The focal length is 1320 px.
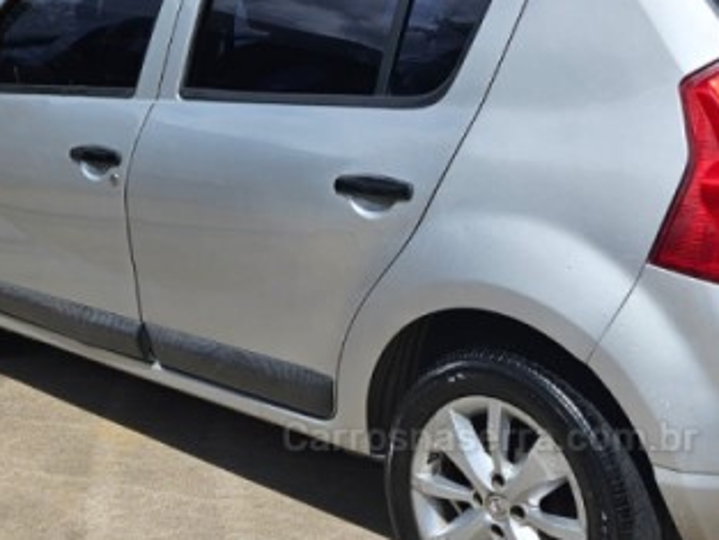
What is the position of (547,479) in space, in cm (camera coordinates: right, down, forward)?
(40, 44, 273)

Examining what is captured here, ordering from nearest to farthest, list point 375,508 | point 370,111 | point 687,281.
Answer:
point 687,281 → point 370,111 → point 375,508

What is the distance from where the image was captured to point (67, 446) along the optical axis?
4091 mm

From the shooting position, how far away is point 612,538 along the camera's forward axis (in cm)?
264

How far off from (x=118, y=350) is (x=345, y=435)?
0.87m

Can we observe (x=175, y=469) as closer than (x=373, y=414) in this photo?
No

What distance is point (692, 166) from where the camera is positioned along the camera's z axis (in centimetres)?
250

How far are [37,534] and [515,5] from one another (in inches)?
73.0

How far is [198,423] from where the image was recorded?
4283mm

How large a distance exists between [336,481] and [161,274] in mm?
840

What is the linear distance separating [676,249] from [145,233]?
5.12ft

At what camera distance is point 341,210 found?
3.02 m

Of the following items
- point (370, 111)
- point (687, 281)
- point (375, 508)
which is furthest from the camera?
point (375, 508)

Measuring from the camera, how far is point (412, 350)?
3.04 metres

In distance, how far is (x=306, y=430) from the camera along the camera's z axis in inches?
131

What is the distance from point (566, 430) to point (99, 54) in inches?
72.8

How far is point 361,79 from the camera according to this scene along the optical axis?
3092 mm

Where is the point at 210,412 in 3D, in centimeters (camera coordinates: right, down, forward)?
(-49, 47, 439)

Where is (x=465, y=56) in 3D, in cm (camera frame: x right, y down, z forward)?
(23, -47, 290)

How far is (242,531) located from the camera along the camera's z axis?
3.54 metres

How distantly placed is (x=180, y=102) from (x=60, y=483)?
1.17 metres

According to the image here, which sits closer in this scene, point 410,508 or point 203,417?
point 410,508

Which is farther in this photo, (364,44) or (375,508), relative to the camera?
(375,508)
